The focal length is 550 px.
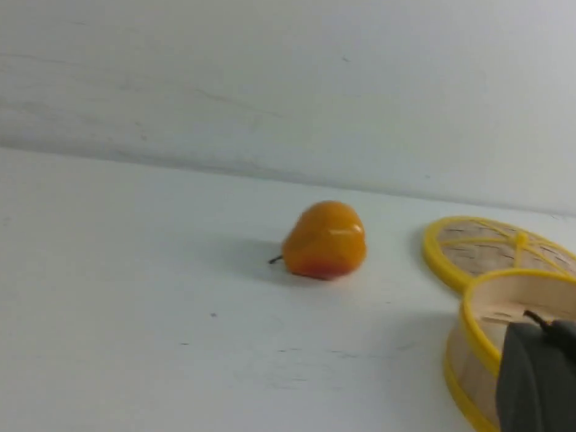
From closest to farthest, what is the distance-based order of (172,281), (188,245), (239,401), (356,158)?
(239,401)
(172,281)
(188,245)
(356,158)

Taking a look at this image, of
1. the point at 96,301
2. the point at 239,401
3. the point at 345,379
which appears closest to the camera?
the point at 239,401

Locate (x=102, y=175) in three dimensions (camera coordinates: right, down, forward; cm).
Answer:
(-22.8, -5.0, 70.6)

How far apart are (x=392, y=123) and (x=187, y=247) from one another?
35.8cm

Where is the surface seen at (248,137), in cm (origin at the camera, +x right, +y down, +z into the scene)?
(-5.3, -10.8, 76.8)

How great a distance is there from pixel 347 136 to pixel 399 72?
111mm

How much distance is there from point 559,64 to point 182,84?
1.705 ft

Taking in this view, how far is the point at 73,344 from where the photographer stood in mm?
433

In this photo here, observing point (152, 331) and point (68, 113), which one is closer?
point (152, 331)

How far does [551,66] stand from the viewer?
0.77 m

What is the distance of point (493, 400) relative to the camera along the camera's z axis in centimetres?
40.3

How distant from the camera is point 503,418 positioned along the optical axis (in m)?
0.11

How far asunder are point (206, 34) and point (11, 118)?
0.27 meters

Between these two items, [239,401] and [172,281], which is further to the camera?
[172,281]

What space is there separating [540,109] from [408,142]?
20.1cm

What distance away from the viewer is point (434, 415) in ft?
1.39

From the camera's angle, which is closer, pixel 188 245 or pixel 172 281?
pixel 172 281

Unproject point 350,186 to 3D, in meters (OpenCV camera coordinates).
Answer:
(0.093, -0.044, 0.819)

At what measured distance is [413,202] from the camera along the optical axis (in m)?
0.82

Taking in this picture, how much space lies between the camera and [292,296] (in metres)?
0.54

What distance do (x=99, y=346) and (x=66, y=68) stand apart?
1.331 feet

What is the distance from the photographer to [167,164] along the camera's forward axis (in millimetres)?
774

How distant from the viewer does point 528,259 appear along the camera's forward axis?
2.064 feet
